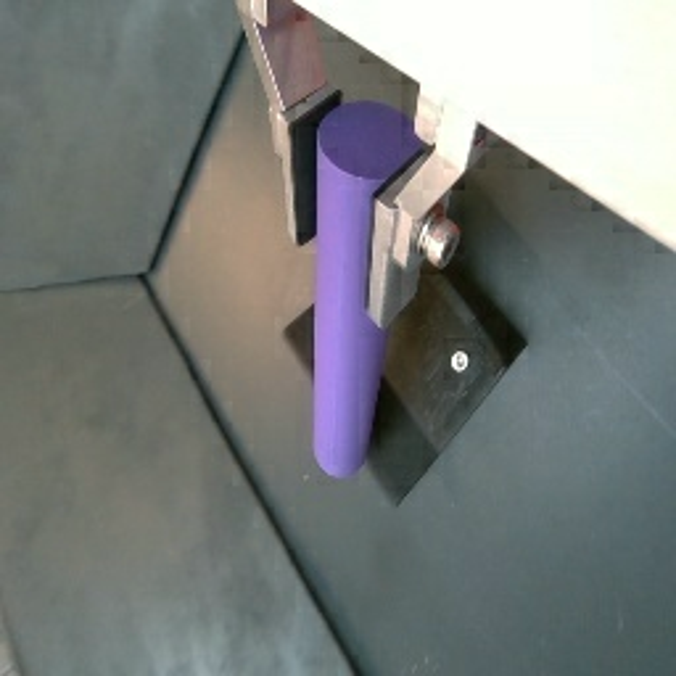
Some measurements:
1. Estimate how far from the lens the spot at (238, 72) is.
About 34.8 centimetres from the camera.
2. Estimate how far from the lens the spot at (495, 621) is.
About 26.8 centimetres from the camera.
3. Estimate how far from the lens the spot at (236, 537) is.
About 35.0 centimetres from the camera.
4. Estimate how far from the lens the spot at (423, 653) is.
About 29.7 centimetres from the camera.
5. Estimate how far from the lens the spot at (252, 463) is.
About 37.3 centimetres from the camera.
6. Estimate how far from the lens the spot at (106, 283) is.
About 43.1 centimetres from the camera.
